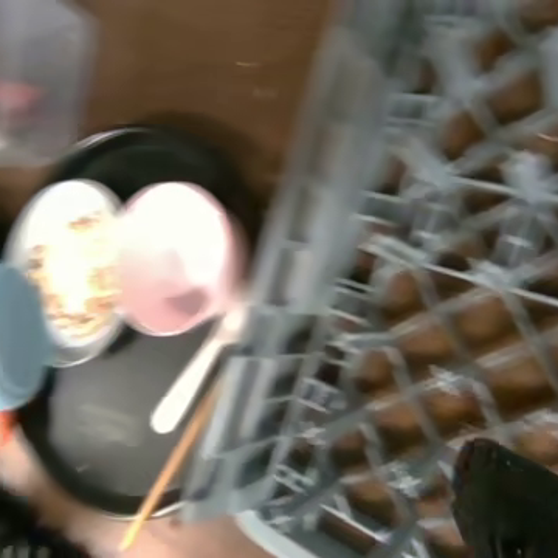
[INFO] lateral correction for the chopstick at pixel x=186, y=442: Left 3 cm.
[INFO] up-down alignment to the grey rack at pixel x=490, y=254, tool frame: Down 4 cm.
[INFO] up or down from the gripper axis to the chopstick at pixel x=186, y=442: Down.
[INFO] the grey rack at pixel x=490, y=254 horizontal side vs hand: Right.
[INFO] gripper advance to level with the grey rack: 21 cm.
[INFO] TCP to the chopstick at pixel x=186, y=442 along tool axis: 24 cm.
